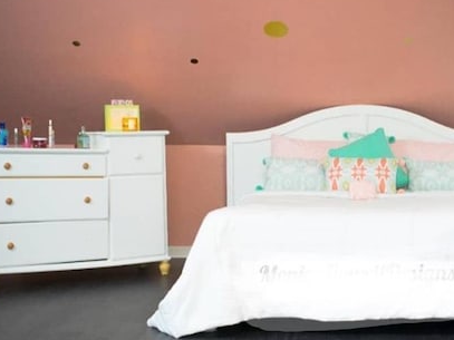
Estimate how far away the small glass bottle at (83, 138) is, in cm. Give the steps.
Opposite edges: (84, 126), (82, 148)
Real span: about 14.7 cm
Apparent span = sqrt((84 - 82)^2 + (148 - 126)^2) = 22 px
Focal length: about 700 px
Depth = focal length * real span / apparent span = 700 * 14.7 / 22 = 467.7 cm
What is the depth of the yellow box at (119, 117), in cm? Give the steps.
Opposite edges: (104, 117), (140, 117)
Real span: about 24.1 cm
Apparent span = 140 - 104 = 36 px
Depth = focal length * real span / apparent span = 700 * 24.1 / 36 = 468.6 cm
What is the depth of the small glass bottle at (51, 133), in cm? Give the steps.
Opposite edges: (51, 119), (51, 147)
Real span: about 18.6 cm
Apparent span = 147 - 119 = 28 px
Depth = focal length * real span / apparent span = 700 * 18.6 / 28 = 465.0 cm
